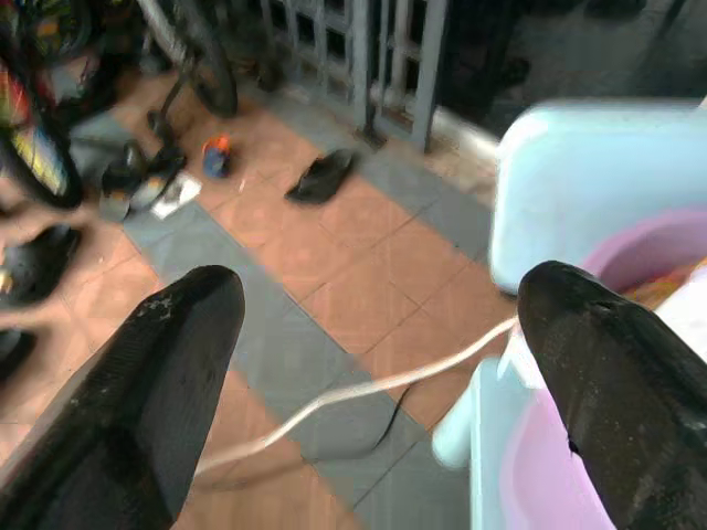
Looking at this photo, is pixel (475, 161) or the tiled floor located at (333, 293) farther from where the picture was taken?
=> pixel (475, 161)
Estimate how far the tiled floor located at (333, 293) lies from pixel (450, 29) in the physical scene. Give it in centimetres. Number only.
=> 66.4
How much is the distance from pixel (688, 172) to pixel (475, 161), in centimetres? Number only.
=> 85.5
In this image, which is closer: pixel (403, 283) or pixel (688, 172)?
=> pixel (688, 172)
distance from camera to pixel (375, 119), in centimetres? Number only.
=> 120.7
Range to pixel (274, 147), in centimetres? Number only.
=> 121.4
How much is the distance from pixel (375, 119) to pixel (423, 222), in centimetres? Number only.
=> 34.7
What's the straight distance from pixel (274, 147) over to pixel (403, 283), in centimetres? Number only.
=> 54.6
